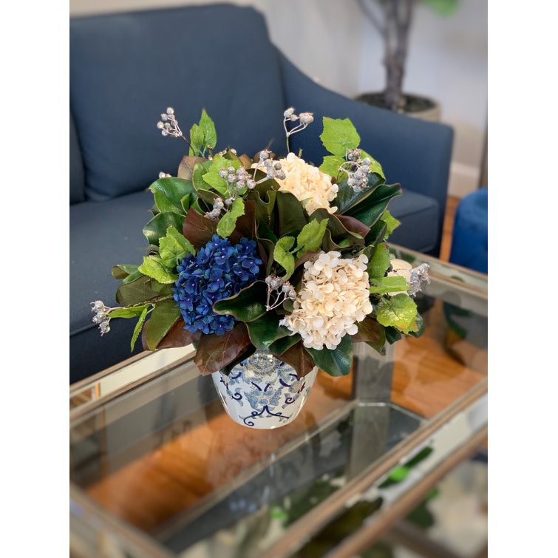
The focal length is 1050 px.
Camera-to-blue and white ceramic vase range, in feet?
6.1

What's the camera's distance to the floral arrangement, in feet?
5.8

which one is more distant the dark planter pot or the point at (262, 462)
dark planter pot

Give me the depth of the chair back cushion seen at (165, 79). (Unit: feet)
8.8

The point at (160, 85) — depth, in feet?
8.8

